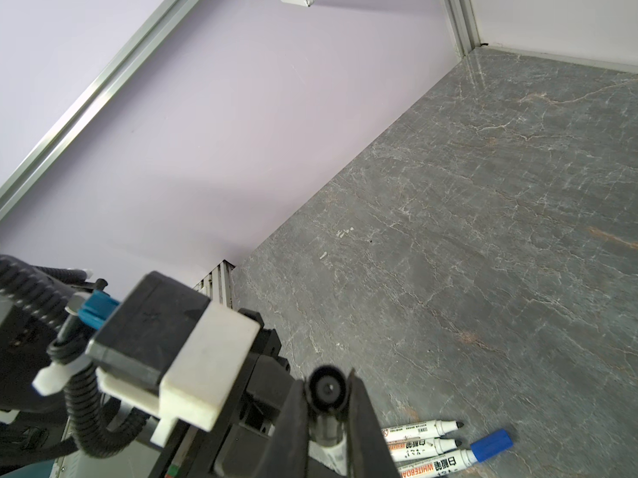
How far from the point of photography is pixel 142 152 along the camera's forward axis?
0.542 m

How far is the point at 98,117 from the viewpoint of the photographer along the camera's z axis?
495mm

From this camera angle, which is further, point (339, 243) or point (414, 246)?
point (339, 243)

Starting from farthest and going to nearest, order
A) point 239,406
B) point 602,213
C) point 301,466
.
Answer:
point 602,213 → point 239,406 → point 301,466

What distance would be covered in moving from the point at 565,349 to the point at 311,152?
1.683 feet

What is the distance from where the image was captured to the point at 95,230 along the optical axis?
0.597m

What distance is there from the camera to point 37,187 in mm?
527

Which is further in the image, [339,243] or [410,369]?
[339,243]

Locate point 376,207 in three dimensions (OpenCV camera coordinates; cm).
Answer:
(10.2, -5.3, 51.1)

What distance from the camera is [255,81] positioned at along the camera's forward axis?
0.528 meters

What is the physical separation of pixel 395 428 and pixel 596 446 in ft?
0.538

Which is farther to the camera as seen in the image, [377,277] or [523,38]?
[523,38]

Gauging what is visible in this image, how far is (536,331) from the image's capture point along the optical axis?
28.9 cm

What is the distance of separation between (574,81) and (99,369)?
590 millimetres

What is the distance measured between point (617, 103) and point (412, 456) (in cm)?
45.9

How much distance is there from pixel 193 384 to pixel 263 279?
0.514 metres

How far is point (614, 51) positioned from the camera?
1.245 feet

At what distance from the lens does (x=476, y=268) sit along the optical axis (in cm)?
35.4

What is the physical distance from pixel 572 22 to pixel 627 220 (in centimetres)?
30.9

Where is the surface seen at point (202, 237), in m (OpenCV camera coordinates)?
(-0.265, -0.004, 0.672)

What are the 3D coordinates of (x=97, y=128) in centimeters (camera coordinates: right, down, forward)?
(-38.2, -17.8, 50.3)

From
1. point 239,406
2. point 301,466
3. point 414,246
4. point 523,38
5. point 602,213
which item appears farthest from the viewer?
point 523,38

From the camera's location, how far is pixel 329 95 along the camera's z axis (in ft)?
1.889
